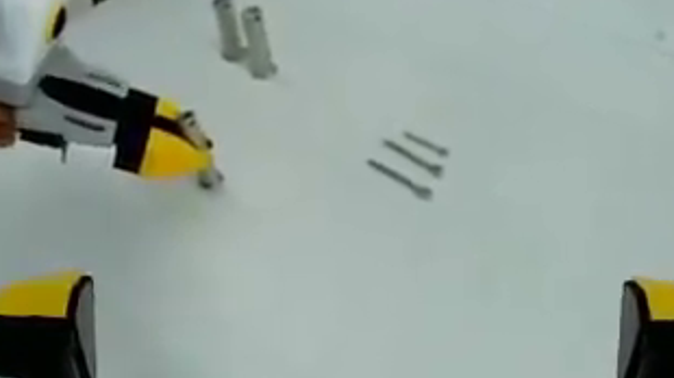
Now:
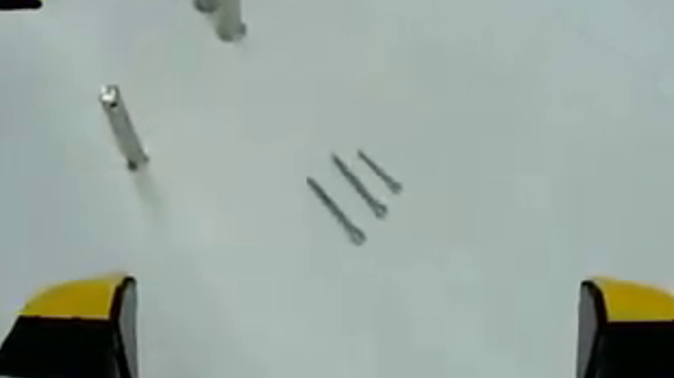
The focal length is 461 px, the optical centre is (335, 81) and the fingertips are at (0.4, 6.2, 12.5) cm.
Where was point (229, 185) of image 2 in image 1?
[300, 180]
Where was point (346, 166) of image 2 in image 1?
[397, 144]
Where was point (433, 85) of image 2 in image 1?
[449, 73]
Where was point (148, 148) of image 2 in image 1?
[221, 170]
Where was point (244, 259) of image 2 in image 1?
[331, 232]
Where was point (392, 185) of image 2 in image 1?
[439, 151]
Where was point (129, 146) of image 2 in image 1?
[203, 172]
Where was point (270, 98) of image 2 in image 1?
[315, 111]
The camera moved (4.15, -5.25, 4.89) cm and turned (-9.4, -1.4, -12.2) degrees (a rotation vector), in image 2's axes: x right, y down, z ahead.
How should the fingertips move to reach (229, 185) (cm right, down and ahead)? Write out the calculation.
Match in image 1: (300, 180)
Lens distortion: small
Without the rotation = (300, 180) rotated by (9.4, 1.4, 12.2) degrees = (300, 95)
Disparity in y = 95 - 185 = -90 px
Pixels from centre = 95 - 81 = 14 px
Depth = (focal length × move down - pixels from centre × move ahead) / disparity = (461 × (-5.25) - 14 × 4.89) / (-90) = (-2420.25 - 68.46) / (-90) = -2488.71 / (-90) = 27.7 cm
Right of the camera ≈ -6.6 cm
Down from the camera ≈ 6.5 cm
Offset = (right, down, depth) - fingertips = (-6.6, 6.5, 27.7) - (0.4, 6.2, 12.5) = (-7.0, 0.3, 15.2) cm
Between the fingers? no
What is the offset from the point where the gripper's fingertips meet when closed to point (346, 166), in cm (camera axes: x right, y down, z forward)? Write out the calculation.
Match in image 1: (397, 144)
Lens distortion: small
Without the rotation = (397, 144) rotated by (9.4, 1.4, 12.2) degrees = (401, 81)
Disparity in y = 81 - 166 = -85 px
Pixels from centre = 81 - 81 = 0 px
Depth = (focal length × move down - pixels from centre × move ahead) / disparity = (461 × (-5.25) - 0 × 4.89) / (-85) = (-2420.25 - 0) / (-85) = -2420.25 / (-85) = 28.5 cm
Right of the camera = (x - centre x) × depth / focal length = (346 - 335) × 28.5 / 461 = 0.7 cm
Down from the camera = (y - centre y) × depth / focal length = (166 - 81) × 28.5 / 461 = 5.3 cm
Offset = (right, down, depth) - fingertips = (0.7, 5.3, 28.5) - (0.4, 6.2, 12.5) = (0.3, -0.9, 16.0) cm
Between the fingers? no
